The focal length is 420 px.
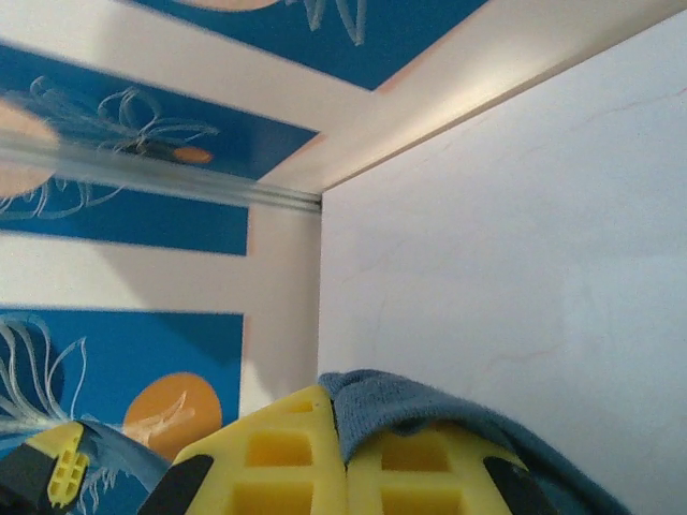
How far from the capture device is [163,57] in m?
0.43

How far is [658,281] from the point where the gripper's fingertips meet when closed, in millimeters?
348

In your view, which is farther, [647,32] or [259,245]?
[259,245]

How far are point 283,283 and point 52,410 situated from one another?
1.395ft

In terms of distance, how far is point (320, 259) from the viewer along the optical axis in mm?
828

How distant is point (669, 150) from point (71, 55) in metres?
0.56

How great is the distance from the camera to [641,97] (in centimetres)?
35.8

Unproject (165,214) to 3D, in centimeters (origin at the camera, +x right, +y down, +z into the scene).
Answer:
(-31.1, -7.7, 74.5)

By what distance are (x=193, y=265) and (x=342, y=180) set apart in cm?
31.2

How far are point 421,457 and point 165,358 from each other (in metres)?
0.73

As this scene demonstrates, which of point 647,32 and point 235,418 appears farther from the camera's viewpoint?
point 235,418

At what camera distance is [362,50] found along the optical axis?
41.6cm

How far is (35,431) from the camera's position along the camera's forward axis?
2.003ft

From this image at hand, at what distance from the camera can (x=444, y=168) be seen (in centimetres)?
55.4

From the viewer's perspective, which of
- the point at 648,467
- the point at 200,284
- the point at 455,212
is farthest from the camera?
the point at 200,284

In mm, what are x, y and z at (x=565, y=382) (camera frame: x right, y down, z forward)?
(207, 116, 388)

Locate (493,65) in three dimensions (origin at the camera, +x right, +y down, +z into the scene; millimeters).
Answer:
(157, -198, 432)

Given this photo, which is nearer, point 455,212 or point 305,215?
point 455,212

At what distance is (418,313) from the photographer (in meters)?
0.57

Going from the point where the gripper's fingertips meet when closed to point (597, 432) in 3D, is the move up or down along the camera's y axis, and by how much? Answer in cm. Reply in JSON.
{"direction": "down", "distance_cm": 11.8}

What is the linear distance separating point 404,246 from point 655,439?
1.182 feet

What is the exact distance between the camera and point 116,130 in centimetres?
59.7

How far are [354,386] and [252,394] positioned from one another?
753 millimetres

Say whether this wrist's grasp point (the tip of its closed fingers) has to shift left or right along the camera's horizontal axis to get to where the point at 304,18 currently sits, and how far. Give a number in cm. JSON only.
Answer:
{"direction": "left", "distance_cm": 3.4}

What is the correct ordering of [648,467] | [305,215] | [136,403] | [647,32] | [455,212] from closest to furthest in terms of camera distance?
[648,467], [647,32], [455,212], [136,403], [305,215]

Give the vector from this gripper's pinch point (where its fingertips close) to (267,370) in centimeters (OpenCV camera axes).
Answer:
(-14.2, 18.3, 71.2)

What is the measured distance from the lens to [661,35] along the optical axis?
0.35 m
